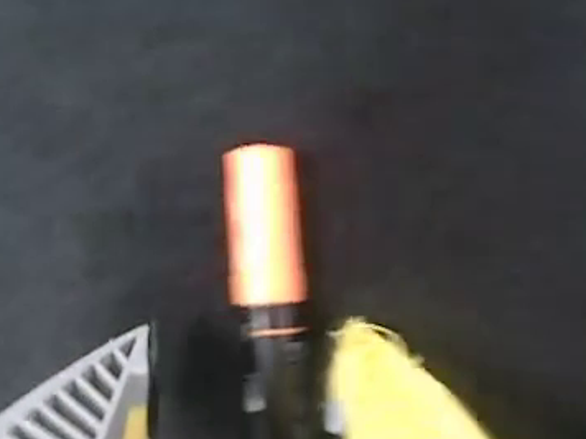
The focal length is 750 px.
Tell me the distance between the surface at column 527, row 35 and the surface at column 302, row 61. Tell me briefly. I get 1.5 inches.
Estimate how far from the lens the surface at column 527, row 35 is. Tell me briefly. Depth: 5.3 inches.
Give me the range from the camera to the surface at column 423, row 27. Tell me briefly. Depth: 5.3 inches.
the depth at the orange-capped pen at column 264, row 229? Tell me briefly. Somewhere near 4.9 inches.
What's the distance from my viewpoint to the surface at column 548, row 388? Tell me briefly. Around 5.3 inches.
